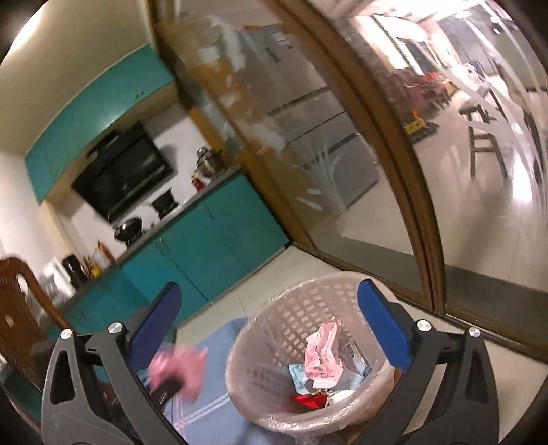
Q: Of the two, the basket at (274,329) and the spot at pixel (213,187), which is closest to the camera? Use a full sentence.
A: Comparing how far the basket at (274,329) and the spot at pixel (213,187) are from the camera, the nearer is the basket at (274,329).
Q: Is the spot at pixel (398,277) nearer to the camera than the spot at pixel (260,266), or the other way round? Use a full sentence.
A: In this photo, of the spot at pixel (260,266) and the spot at pixel (398,277), the one closer to the camera is the spot at pixel (398,277).
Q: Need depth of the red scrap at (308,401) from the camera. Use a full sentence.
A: Judging by eye, the red scrap at (308,401) is 27.9 cm from the camera.
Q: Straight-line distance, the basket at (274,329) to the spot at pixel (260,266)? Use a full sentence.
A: The direct distance between the basket at (274,329) and the spot at pixel (260,266) works out to 133.1 cm.
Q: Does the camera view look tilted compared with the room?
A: Yes, the room appears strongly tilted in the view.
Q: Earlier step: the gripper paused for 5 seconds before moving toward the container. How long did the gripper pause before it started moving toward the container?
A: It paused for 5 seconds.
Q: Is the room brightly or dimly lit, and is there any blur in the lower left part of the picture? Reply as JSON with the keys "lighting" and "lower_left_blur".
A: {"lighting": "bright", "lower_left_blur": true}
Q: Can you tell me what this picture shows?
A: It shows a tilted view of a kitchen with teal cabinets and a glass-panelled partition, with a round pale container holding pink, blue and red items between the dark gripper's blue-padded jaws.
